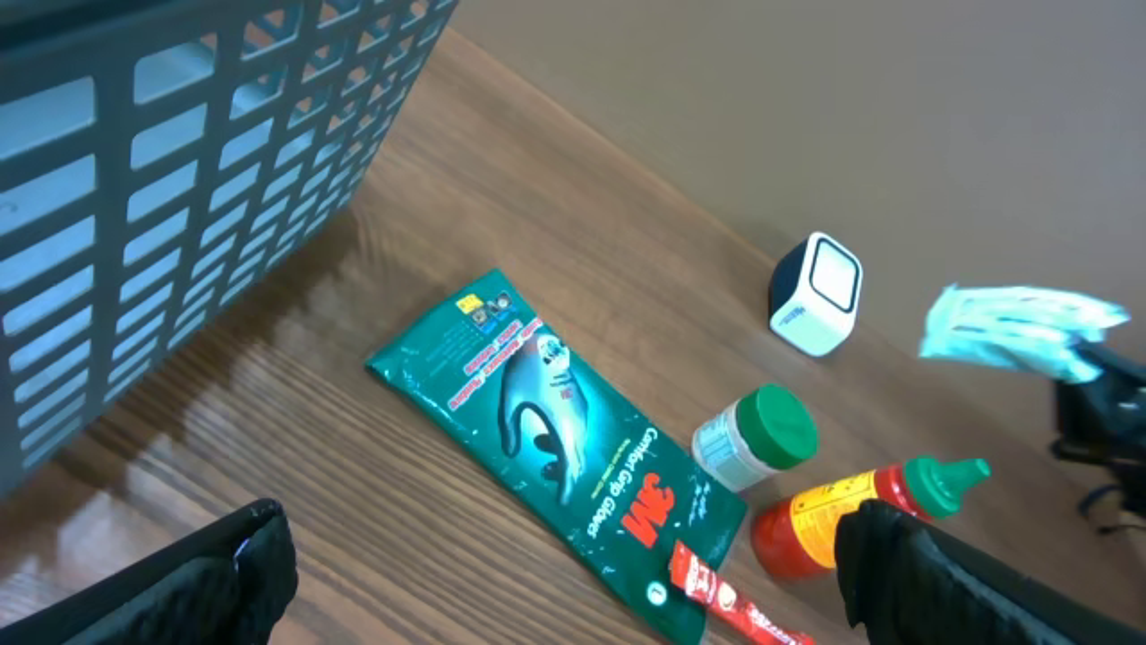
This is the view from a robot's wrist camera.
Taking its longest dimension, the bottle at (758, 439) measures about 9.5 centimeters.
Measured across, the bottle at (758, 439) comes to 6.1 centimeters.
